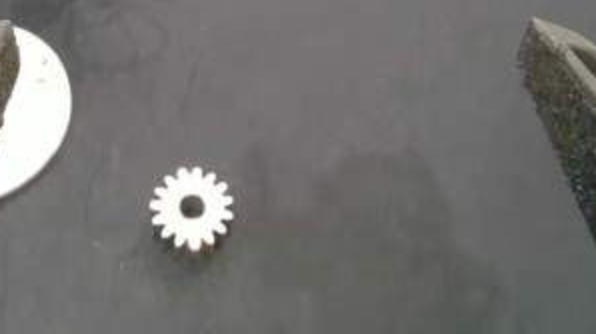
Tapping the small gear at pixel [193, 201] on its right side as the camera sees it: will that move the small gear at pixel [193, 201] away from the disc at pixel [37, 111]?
no
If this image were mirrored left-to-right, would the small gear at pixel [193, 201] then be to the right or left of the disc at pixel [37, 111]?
left
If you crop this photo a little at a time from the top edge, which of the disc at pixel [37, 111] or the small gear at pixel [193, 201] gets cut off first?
the disc
